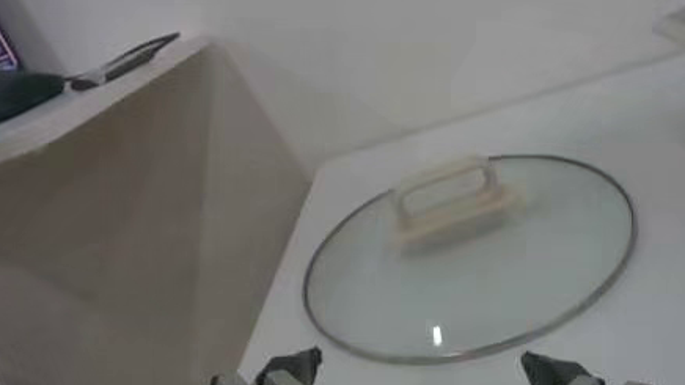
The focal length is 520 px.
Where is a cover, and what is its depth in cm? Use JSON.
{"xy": [470, 252], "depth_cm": 42.4}
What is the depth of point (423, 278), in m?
0.412
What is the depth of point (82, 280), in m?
0.852
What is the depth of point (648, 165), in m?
0.452
